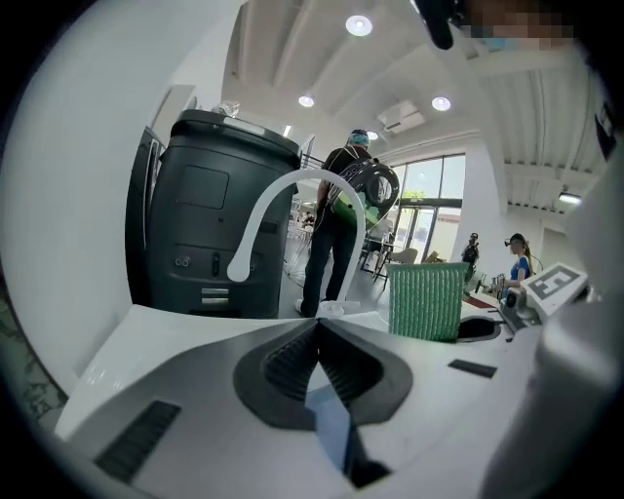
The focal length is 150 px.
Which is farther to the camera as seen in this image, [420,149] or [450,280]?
[420,149]

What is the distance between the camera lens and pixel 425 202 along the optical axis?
3934 mm

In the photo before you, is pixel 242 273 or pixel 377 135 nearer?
pixel 242 273

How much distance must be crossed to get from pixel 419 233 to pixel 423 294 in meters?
5.168

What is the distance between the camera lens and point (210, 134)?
0.332 meters

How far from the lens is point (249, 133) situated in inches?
14.24

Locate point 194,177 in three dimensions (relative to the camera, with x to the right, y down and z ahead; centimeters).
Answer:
(-38.1, -22.3, 35.9)

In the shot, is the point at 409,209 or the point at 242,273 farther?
the point at 409,209

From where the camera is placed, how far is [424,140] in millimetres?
3176

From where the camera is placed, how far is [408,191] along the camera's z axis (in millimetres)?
4595

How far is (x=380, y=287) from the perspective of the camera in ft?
8.229

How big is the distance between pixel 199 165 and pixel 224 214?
0.605 feet

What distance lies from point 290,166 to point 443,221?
481.6cm

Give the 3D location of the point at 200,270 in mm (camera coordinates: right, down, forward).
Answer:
(-402, 78, 434)

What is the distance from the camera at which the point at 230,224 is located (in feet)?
1.499

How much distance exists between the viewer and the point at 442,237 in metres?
3.430

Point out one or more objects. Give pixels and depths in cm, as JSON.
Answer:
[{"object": "dark cabinet", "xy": [210, 225], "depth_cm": 42.2}, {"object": "scrubber", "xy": [425, 300], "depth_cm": 12.9}]

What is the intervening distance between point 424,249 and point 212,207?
504.7cm
